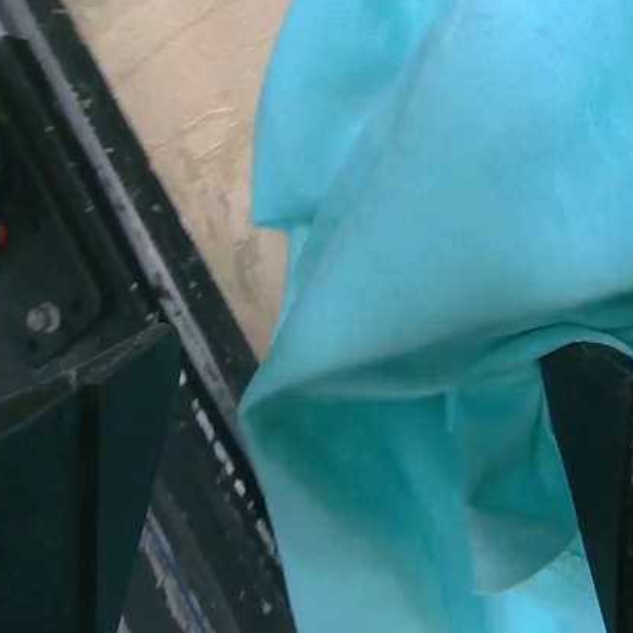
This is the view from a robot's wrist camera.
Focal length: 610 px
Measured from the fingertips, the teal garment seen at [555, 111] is 2.8 in away.
